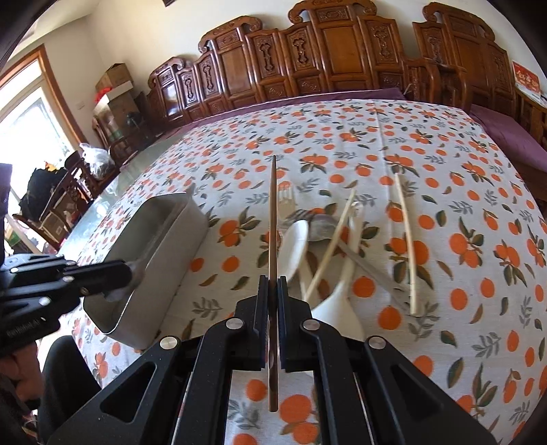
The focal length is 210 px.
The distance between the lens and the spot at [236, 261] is 9 inches.
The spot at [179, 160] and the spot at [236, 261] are 18 inches apart.
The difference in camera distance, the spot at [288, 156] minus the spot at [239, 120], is -10 inches.
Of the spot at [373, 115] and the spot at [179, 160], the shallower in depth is the spot at [373, 115].
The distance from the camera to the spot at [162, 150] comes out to 28 inches.
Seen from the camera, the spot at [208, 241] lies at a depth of 11 inches.
